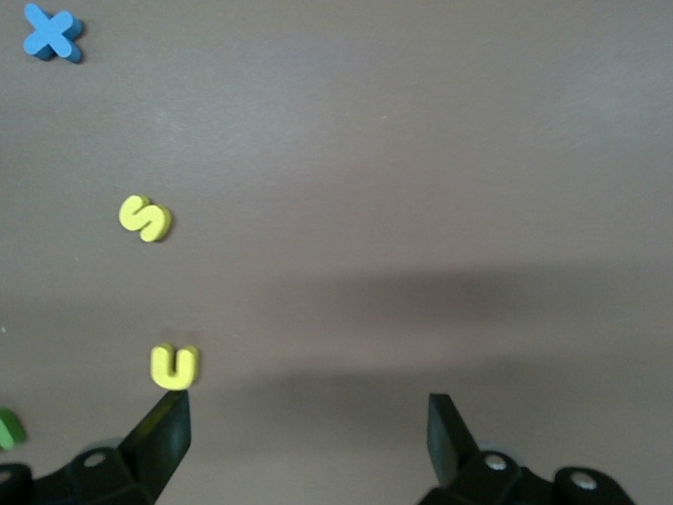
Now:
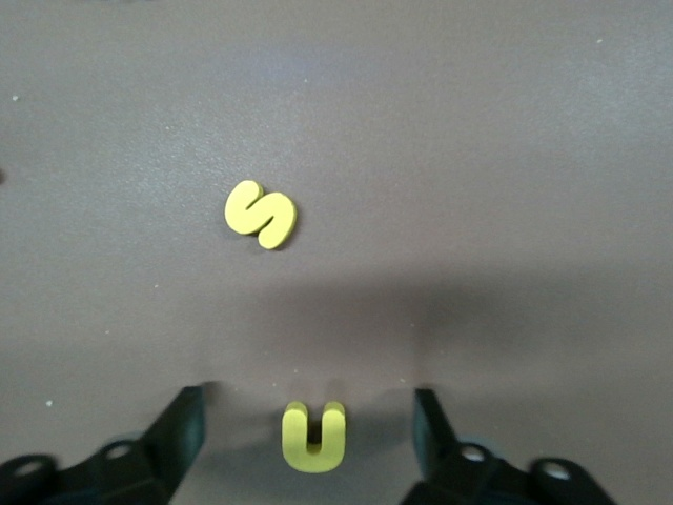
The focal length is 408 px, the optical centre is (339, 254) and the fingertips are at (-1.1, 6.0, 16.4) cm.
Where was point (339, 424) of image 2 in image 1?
[189, 358]
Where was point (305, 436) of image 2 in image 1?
[167, 365]
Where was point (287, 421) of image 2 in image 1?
[154, 355]
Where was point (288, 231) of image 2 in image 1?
[161, 231]
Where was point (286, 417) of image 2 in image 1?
[154, 352]
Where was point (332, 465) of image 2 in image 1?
[186, 383]
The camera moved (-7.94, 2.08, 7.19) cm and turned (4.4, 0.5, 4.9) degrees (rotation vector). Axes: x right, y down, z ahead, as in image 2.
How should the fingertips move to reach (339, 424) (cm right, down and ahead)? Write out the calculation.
In image 1: (189, 358)
Lens distortion: small
Corrected for the turn = (189, 358) rotated by (-4.4, -0.5, -4.9) degrees = (192, 406)
Parallax in x = 192 - 339 = -147 px
Pixels from centre = 192 - 339 = -147 px
Depth = (focal length * move right - pixels from centre * move ahead) / parallax = (408 * (-7.94) - (-147) * 7.19) / (-147) = (-3239.52 - (-1056.93)) / (-147) = -2182.59 / (-147) = 14.8 cm
Right of the camera = (x - centre x) * depth / focal length = (339 - 339) * 14.8 / 408 = 0.0 cm
Down from the camera = (y - centre y) * depth / focal length = (424 - 254) * 14.8 / 408 = 6.2 cm
From the fingertips = (right, down, depth) - fingertips = (0.0, 6.2, 14.8) - (-1.1, 6.0, 16.4) = (1.1, 0.2, -1.6) cm
Between the fingers? yes
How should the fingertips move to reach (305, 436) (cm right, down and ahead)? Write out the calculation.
In image 1: (167, 365)
Lens distortion: small
Corrected for the turn = (167, 365) rotated by (-4.4, -0.5, -4.9) degrees = (170, 415)
Parallax in x = 170 - 305 = -135 px
Pixels from centre = 170 - 339 = -169 px
Depth = (focal length * move right - pixels from centre * move ahead) / parallax = (408 * (-7.94) - (-169) * 7.19) / (-135) = (-3239.52 - (-1215.11)) / (-135) = -2024.41 / (-135) = 15.0 cm
Right of the camera = (x - centre x) * depth / focal length = (305 - 339) * 15.0 / 408 = -1.2 cm
Down from the camera = (y - centre y) * depth / focal length = (436 - 254) * 15.0 / 408 = 6.7 cm
From the fingertips = (right, down, depth) - fingertips = (-1.2, 6.7, 15.0) - (-1.1, 6.0, 16.4) = (-0.1, 0.7, -1.4) cm
Between the fingers? yes
